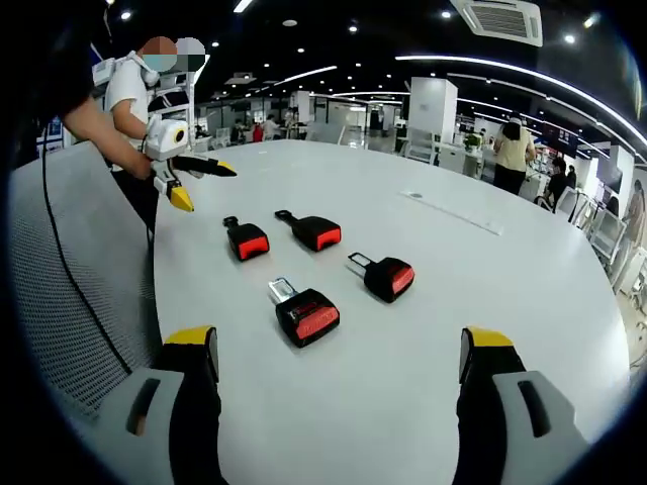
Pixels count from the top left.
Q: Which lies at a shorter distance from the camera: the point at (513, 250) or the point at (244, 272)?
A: The point at (244, 272)
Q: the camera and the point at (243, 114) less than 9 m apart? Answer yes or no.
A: Yes
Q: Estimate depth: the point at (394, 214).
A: 0.49 m
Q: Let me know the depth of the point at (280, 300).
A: 0.24 m
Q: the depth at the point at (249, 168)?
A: 0.87 m
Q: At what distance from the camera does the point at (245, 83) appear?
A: 5.22 m
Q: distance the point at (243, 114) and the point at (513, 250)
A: 7.87 m
